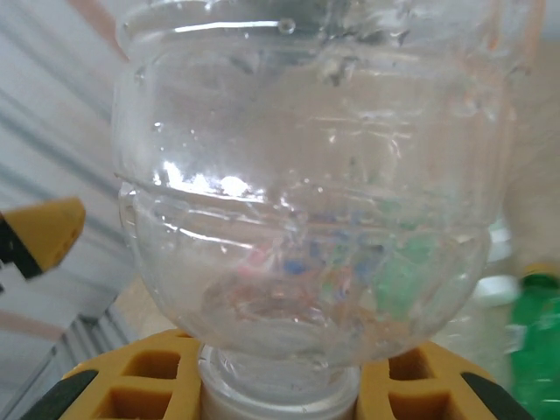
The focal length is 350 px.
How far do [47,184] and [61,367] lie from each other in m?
0.350

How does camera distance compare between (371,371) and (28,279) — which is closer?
(371,371)

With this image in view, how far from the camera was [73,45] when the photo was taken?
0.564m

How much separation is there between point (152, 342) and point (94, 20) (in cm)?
66.6

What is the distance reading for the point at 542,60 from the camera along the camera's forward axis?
0.475m

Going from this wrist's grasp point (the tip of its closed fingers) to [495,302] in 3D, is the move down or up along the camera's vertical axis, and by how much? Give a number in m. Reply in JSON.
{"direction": "down", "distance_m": 0.059}

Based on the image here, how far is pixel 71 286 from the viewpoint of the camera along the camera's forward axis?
68.3 centimetres

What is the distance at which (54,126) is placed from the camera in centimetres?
58.2

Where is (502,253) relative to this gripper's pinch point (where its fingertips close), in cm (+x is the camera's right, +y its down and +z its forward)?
(24.2, 1.5, 27.5)

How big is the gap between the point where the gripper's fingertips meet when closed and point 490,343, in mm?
336

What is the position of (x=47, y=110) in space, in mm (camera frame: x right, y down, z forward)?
(-383, -162, 569)

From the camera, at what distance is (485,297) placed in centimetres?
33.3

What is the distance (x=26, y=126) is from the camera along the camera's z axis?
55.7 centimetres

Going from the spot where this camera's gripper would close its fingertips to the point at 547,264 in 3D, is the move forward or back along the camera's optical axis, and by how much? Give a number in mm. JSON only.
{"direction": "forward", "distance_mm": 253}

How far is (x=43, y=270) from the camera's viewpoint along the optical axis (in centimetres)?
28.2

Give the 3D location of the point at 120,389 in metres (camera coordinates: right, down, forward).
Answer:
(-0.027, 0.031, 0.059)

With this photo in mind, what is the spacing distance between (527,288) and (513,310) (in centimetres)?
2.6

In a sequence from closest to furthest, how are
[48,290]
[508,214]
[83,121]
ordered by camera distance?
1. [508,214]
2. [83,121]
3. [48,290]

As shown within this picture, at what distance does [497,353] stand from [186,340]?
1.135ft

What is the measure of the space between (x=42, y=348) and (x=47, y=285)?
0.139 metres

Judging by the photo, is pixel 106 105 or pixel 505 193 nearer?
pixel 505 193

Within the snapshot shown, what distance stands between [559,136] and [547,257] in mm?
160

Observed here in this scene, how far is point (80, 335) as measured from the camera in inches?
26.52

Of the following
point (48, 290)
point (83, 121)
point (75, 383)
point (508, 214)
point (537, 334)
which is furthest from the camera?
point (48, 290)

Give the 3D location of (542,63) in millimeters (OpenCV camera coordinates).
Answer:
(366, -199, 472)

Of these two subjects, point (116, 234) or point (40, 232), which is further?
point (116, 234)

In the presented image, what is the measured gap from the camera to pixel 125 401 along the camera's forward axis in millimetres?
56
